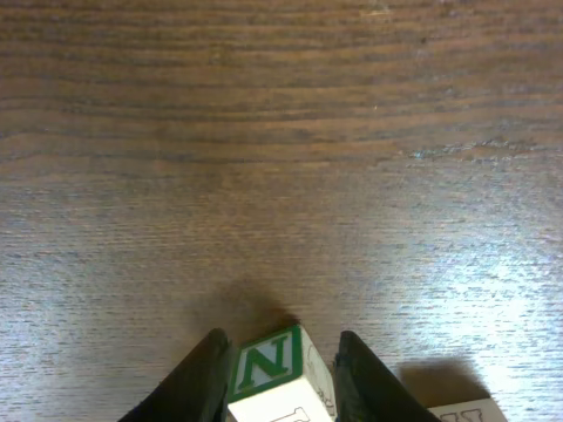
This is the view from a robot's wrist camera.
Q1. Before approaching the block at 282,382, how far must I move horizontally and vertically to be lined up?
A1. Roughly 0.1 centimeters to the right and 3.0 centimeters down.

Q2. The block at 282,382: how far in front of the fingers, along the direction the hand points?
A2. 1.6 centimeters or so.

